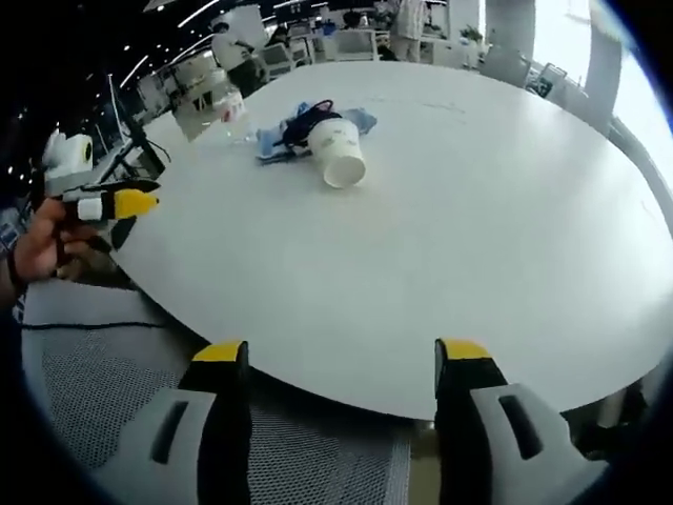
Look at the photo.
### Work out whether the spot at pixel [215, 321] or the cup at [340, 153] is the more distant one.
The cup at [340, 153]

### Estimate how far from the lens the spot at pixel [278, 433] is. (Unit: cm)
13.7 cm

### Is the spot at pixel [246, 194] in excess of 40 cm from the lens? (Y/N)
N

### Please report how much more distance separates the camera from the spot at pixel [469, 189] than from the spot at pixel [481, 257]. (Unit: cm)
5.2 cm

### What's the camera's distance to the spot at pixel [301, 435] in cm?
13.8 cm

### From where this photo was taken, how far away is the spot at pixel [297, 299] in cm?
20.7 cm

